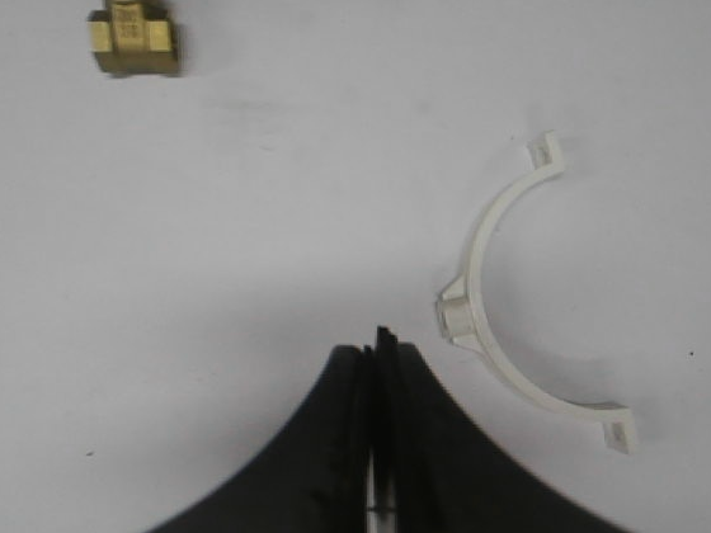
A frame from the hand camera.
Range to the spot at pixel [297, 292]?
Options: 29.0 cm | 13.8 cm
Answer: 29.0 cm
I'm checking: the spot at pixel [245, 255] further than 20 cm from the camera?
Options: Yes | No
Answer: Yes
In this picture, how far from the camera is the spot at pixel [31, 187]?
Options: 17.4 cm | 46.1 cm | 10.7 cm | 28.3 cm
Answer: 28.3 cm
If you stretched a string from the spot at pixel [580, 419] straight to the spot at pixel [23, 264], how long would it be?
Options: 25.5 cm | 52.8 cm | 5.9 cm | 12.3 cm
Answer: 25.5 cm
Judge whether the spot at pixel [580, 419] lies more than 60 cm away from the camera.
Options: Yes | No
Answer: No
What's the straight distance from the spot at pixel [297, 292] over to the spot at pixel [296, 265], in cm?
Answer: 1.2 cm
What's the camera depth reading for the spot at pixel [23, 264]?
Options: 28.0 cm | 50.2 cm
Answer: 28.0 cm
